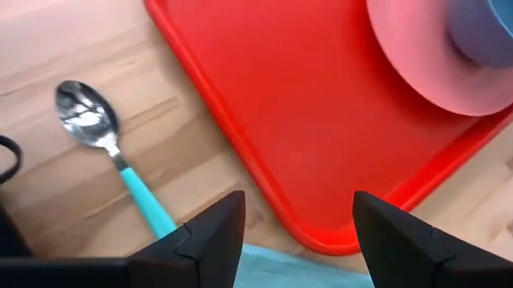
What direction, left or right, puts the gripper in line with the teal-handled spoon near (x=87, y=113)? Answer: Left
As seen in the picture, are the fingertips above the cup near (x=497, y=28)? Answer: No
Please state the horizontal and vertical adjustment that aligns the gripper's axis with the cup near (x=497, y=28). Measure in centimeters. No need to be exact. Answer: 22 cm right, 8 cm up
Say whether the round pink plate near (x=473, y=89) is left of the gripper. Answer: No
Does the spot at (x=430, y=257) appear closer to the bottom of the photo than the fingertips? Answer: Yes
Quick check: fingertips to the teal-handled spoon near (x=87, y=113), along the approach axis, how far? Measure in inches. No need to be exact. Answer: Roughly 5 in
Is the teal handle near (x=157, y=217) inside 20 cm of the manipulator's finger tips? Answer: Yes
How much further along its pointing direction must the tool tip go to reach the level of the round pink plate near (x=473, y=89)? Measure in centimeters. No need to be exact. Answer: Roughly 27 cm
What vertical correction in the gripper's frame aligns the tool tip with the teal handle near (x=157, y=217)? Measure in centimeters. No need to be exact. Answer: 7 cm down
